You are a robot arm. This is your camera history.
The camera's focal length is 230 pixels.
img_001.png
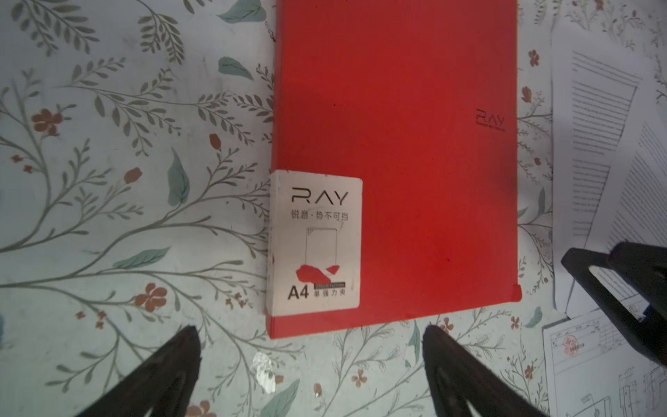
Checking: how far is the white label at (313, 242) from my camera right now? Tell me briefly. Roughly 15 cm from the viewpoint.
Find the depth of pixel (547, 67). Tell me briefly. Estimated at 25 cm.
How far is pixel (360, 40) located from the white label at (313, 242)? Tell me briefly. Approximately 14 cm.
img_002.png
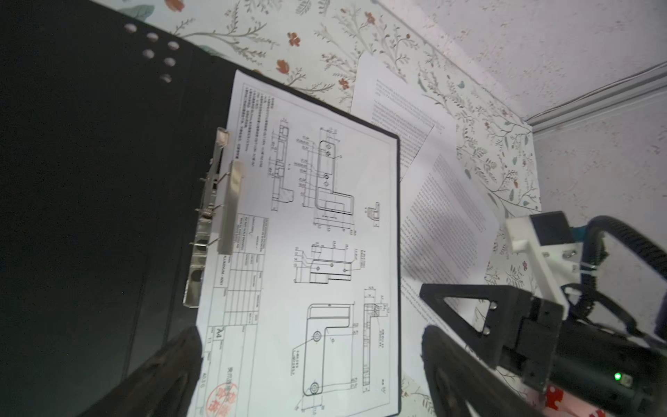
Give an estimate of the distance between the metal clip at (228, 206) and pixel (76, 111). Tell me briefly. Roughly 12 cm in a straight line.
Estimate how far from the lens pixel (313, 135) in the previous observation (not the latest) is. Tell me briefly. I'd say 15 cm.
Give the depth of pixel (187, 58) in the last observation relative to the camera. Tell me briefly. Roughly 20 cm from the viewpoint.
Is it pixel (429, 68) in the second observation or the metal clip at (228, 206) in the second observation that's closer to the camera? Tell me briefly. The nearer one is the metal clip at (228, 206) in the second observation.
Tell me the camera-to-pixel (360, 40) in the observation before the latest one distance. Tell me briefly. Close to 16 cm.
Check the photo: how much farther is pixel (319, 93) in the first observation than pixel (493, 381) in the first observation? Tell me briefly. Just about 9 cm.
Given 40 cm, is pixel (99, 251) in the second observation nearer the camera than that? Yes
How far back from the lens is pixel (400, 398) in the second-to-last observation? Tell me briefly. Its depth is about 18 cm.
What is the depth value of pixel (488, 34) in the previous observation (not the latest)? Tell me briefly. The camera is 21 cm from pixel (488, 34) in the previous observation (not the latest).
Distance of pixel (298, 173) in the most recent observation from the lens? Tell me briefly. About 23 cm.
